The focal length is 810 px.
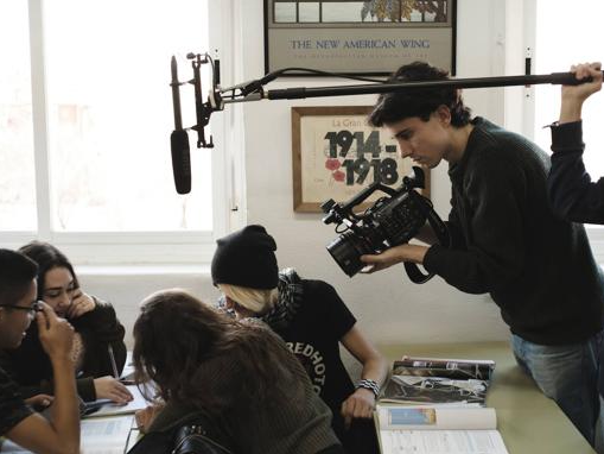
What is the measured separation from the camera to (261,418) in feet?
4.89

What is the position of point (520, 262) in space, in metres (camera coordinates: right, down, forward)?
(0.48, 0.08, 1.79)

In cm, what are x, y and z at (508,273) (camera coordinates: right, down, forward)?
(46, 10, 179)

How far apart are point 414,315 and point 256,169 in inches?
27.7

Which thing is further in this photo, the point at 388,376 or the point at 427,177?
the point at 427,177

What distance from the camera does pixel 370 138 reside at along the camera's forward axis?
258 centimetres

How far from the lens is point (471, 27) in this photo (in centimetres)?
254

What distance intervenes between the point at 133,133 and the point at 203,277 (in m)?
0.59

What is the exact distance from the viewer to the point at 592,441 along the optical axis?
6.51 feet

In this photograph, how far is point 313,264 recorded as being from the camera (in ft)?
8.66

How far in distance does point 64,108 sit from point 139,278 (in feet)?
2.20

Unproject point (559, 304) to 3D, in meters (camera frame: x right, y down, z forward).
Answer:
(0.59, 0.18, 1.83)

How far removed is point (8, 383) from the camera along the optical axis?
156 centimetres

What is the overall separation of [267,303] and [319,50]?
87 cm

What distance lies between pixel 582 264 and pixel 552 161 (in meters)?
0.37

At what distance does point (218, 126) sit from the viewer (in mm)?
2815

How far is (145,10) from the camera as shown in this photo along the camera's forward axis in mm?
2824

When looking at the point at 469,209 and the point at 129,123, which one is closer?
the point at 469,209

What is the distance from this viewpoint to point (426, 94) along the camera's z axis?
1823mm

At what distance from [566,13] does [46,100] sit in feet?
5.91

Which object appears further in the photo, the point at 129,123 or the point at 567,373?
the point at 129,123
